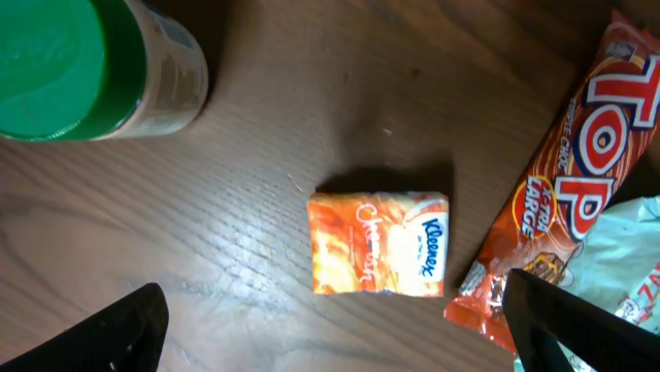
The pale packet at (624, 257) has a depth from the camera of 16.1 centimetres.
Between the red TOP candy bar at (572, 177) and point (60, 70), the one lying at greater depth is the red TOP candy bar at (572, 177).
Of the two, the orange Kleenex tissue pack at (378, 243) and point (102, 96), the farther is the orange Kleenex tissue pack at (378, 243).
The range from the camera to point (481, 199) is 19.0 centimetres.
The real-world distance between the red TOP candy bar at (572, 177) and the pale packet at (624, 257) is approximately 4.7 centimetres.
